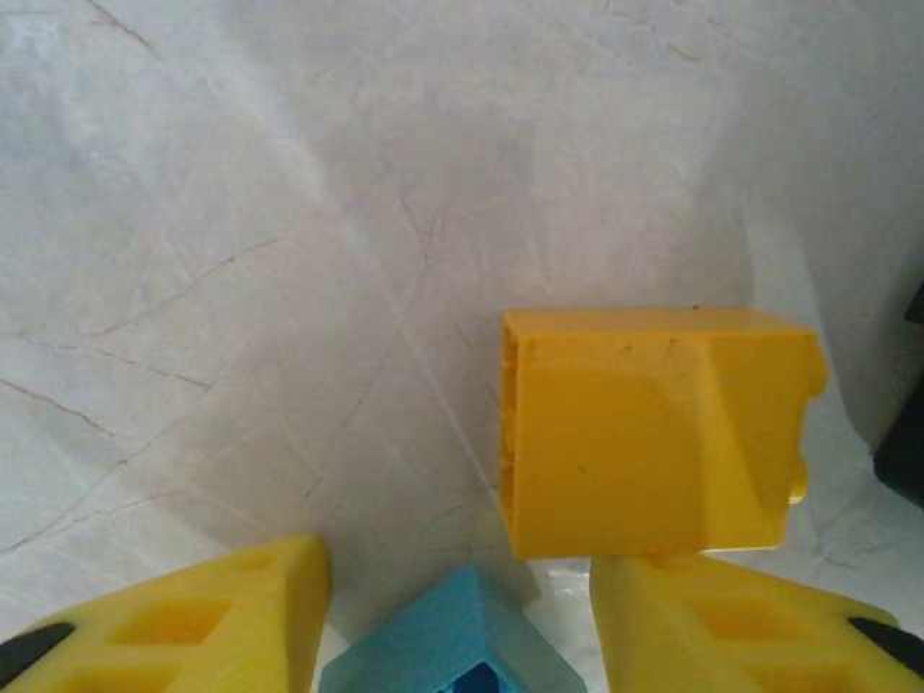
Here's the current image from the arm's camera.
Assuming the lens faces south, is the yellow brick at pixel x=650, y=433 east or west of the blue brick at pixel x=448, y=644?
A: west
B: east
Answer: A
If a sideways scanning beam hits the yellow brick at pixel x=650, y=433 after the blue brick at pixel x=448, y=644, is it travelling toward the right or left?
A: right
B: left
Answer: A
